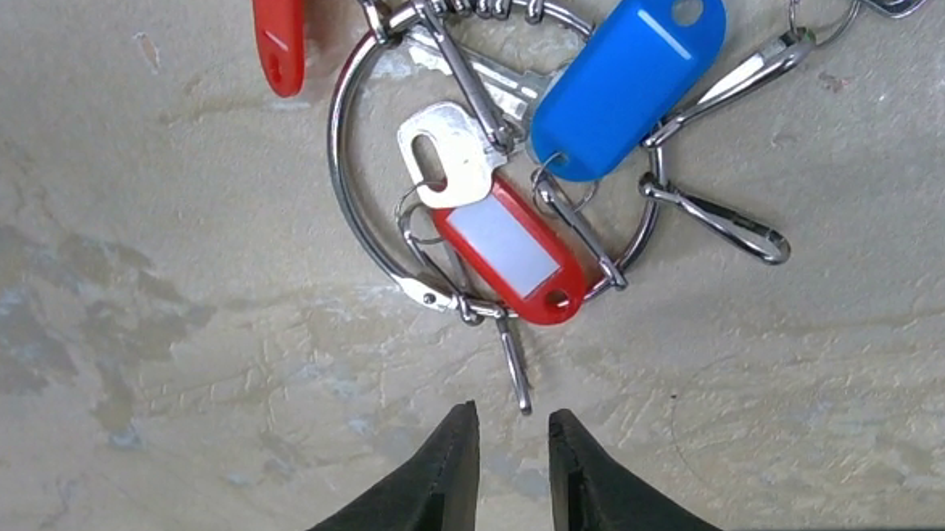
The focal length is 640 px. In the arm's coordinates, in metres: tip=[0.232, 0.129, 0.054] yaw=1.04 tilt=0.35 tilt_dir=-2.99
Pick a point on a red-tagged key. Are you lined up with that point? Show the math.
Red-tagged key: pixel (498, 234)
Spot straight below the gripper: (541, 319)
Gap right in the image ≈ -0.010 m
Gap up in the image ≈ 0.029 m
Image right, in the arm's axes = (cos(yaw), sin(yaw)) = (cos(1.04), sin(1.04)) = (0.506, 0.862)
Image up, in the arm's axes = (-sin(yaw), cos(yaw)) = (-0.862, 0.506)
Move = gap right · image right + gap up · image up = -0.010 · (0.506, 0.862) + 0.029 · (-0.862, 0.506) = (-0.030, 0.006) m
Goal = tip + move = (0.232, 0.129) + (-0.030, 0.006) = (0.202, 0.135) m
Length of the move = √((-0.030)² + 0.006²) = 0.031 m
Lined up (within 0.02 m)? 0.031 ≥ 0.02, so no
